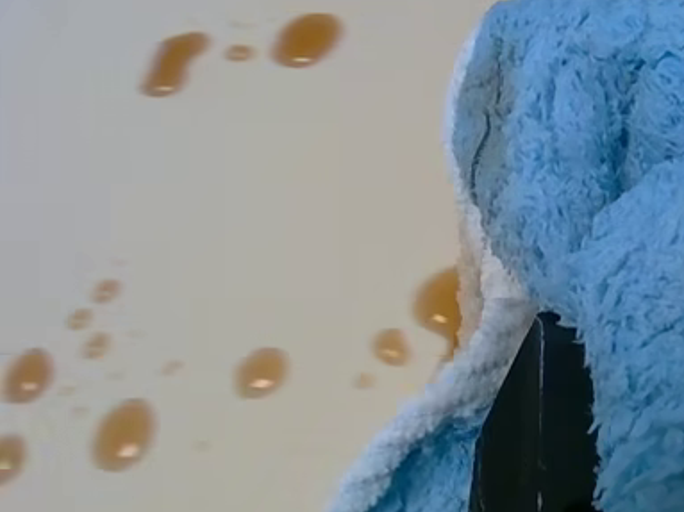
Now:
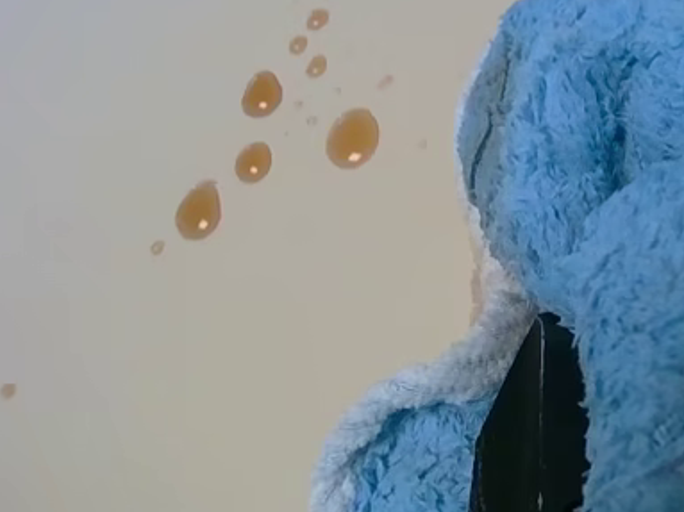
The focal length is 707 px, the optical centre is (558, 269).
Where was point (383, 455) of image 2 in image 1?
moved
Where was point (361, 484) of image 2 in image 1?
moved
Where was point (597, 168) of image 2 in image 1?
moved
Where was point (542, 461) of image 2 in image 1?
on the gripper
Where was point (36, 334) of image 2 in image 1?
out of view
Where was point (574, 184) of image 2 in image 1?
moved
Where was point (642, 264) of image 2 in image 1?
moved
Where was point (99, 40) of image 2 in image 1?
out of view
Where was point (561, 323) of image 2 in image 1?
on the gripper
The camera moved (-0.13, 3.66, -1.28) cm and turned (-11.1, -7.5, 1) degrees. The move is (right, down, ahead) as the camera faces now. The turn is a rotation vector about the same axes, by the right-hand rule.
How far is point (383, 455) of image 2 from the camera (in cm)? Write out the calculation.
Match in image 1: it moved, so can't triangulate
Estimated depth ≈ 11.0 cm
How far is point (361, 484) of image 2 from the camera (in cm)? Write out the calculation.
Match in image 1: it moved, so can't triangulate
Estimated depth ≈ 10.9 cm
